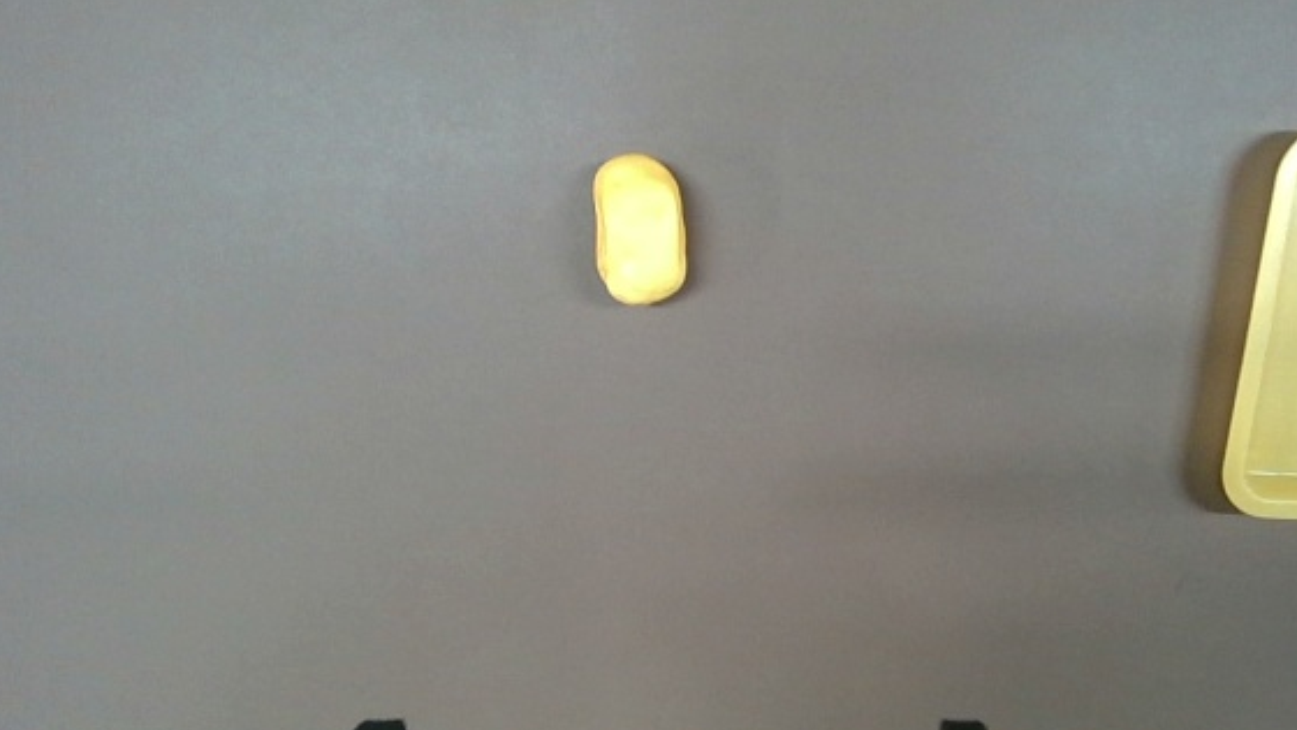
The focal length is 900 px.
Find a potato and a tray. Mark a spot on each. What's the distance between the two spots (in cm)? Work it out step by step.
Potato: at (638, 228), depth ≈ 53.7 cm
Tray: at (1256, 339), depth ≈ 59.8 cm
Gap in the image plane ≈ 41.2 cm
Depth gap = 59.8 − 53.7 = 6.1 cm
Straight-line distance = √(gap in the image plane² + depth gap²) = √(41.2² + 6.1²) = 41.6 cm
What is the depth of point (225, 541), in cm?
65.0
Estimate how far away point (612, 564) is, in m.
0.653
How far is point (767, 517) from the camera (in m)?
0.644
